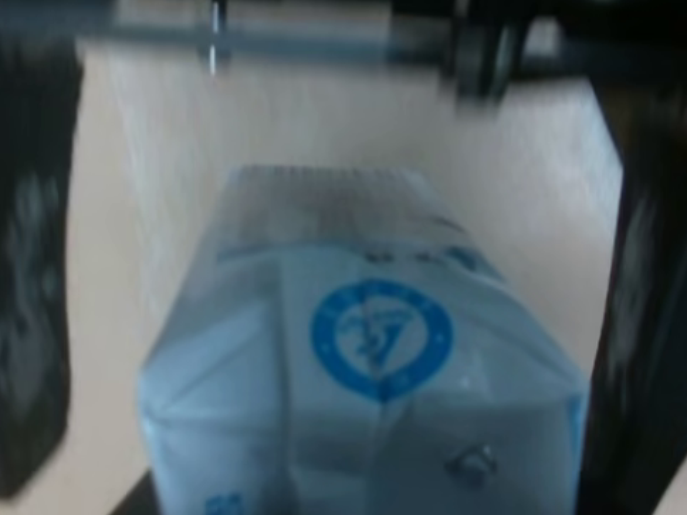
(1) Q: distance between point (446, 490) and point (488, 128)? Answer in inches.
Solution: about 14.8 inches
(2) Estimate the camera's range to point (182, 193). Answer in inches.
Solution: about 16.5 inches
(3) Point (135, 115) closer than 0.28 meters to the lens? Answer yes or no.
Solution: no
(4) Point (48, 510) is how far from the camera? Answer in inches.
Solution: about 14.8 inches
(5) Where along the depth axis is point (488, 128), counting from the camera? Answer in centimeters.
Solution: about 43.2 centimeters
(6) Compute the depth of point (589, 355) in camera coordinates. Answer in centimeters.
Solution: about 39.7 centimeters
